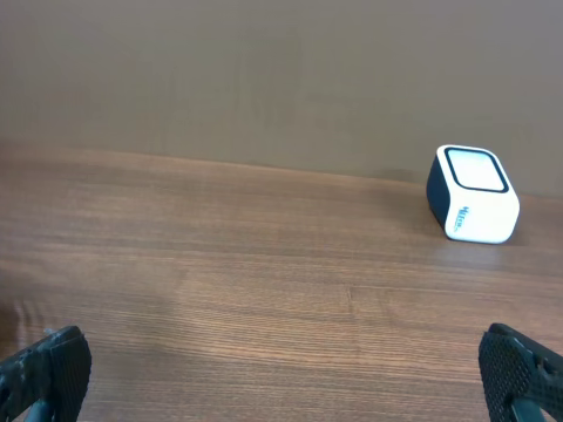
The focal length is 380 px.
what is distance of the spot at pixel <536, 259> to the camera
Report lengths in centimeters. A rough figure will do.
About 46 cm.

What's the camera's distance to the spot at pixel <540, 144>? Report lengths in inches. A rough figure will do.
23 in, roughly.

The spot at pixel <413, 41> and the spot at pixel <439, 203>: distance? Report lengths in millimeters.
About 227 mm apart.

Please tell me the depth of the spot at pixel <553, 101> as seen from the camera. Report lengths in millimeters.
Estimated at 557 mm.

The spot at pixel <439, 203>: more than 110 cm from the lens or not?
No.

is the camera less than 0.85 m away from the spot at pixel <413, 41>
Yes.

